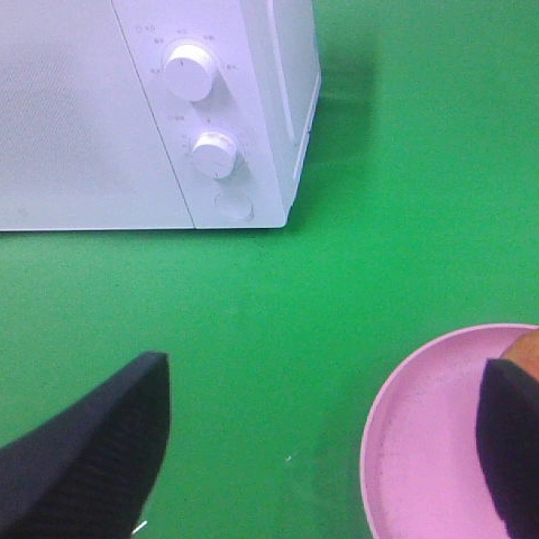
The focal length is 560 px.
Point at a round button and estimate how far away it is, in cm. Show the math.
Pixel: (189, 66)
Opposite edges: (180, 96), (198, 45)
Span in the image = √((198 - 180)² + (96 - 45)²) = 54 px
Actual span ≈ 4.1 cm
Depth = focal length · actual span / span in the image = 560 · 4.1 / 54 = 42.5 cm
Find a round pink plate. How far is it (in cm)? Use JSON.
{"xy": [423, 487], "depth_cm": 36.0}
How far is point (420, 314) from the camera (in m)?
0.464
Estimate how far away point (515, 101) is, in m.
0.671
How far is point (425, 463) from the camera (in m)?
0.370
